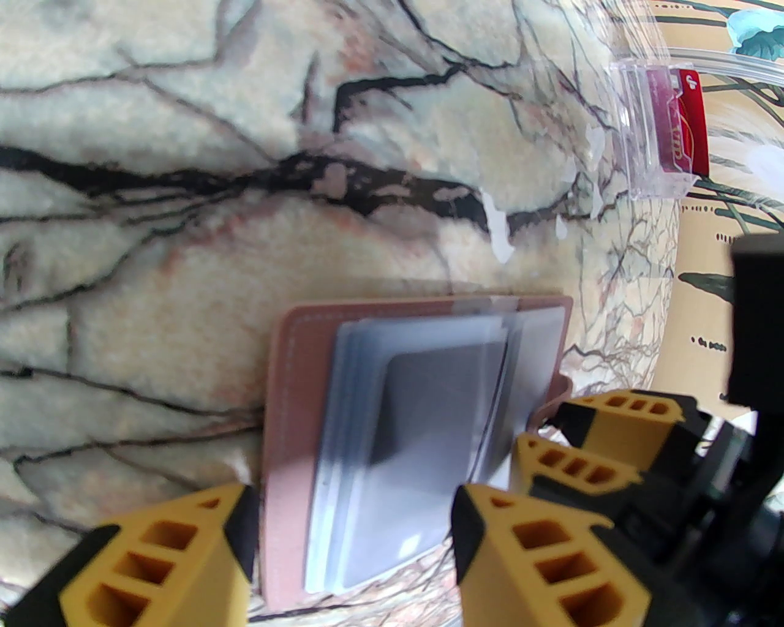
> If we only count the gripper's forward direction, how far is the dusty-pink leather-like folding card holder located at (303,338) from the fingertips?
~1.3 centimeters.
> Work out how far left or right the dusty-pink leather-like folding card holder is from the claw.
Left by 0.6 centimeters.
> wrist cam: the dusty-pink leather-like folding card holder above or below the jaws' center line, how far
Up by 3.6 centimeters.
